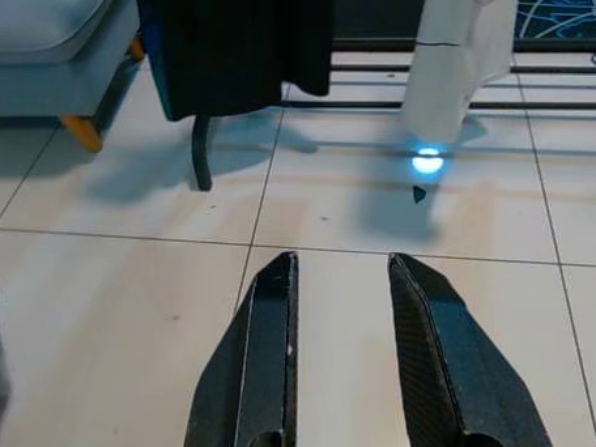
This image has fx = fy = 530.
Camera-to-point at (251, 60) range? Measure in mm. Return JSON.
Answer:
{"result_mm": 852}
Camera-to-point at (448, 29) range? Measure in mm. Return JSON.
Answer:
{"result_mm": 670}
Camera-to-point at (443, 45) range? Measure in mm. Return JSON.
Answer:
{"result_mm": 689}
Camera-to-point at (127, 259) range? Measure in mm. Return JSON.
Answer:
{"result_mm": 976}
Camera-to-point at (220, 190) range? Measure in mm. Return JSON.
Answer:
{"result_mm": 1062}
